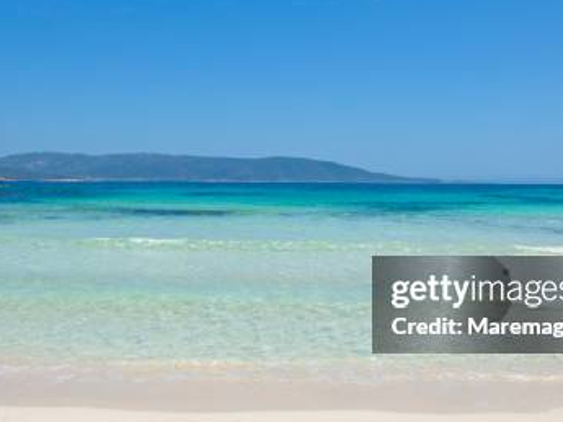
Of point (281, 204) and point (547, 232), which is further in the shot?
point (281, 204)

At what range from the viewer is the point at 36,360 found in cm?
729

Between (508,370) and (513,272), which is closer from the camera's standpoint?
(508,370)

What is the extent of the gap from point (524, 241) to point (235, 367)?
15795 mm

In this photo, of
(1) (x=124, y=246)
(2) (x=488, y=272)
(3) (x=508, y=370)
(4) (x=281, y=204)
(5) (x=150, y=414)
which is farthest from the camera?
(4) (x=281, y=204)

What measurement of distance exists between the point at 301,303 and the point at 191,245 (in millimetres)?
9649

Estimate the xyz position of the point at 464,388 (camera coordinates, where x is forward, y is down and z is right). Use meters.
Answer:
(6.36, 1.86, 1.92)

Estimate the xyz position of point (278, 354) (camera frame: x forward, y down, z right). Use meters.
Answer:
(7.57, 1.79, -0.04)

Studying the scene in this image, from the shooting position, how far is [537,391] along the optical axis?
625 cm

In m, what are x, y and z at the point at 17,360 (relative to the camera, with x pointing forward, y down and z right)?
(7.28, 1.80, -3.17)

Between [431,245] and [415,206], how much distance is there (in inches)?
1255

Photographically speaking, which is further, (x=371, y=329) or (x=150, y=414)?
(x=371, y=329)

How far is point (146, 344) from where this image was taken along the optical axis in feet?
26.4

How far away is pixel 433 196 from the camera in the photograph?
262ft

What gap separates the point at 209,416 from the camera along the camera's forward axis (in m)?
5.60

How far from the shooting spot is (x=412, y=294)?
1147cm

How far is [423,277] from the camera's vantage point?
542 inches

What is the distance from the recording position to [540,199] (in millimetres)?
63953

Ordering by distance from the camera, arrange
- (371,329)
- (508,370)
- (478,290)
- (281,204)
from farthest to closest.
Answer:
(281,204) → (478,290) → (371,329) → (508,370)

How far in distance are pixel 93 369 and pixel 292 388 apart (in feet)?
7.82

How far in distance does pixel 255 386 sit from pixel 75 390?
186 cm

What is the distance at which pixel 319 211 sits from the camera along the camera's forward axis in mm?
41294

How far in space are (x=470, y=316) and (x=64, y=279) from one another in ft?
27.2
